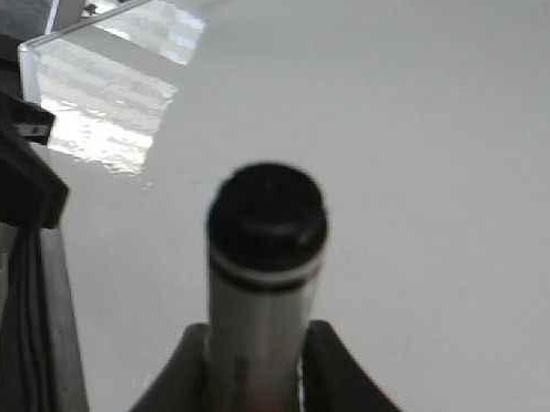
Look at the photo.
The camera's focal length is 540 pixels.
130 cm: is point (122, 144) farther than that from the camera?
nope
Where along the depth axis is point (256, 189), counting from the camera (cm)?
7.6 cm
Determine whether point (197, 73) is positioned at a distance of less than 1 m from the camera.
yep
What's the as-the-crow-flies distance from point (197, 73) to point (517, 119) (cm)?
32.9 cm
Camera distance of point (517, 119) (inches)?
16.5 in
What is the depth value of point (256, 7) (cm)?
65.8 cm
